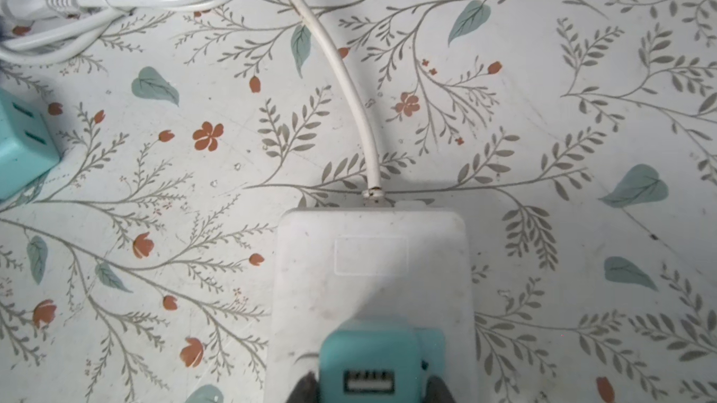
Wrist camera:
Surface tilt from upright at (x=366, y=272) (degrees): 90
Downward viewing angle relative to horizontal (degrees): 75
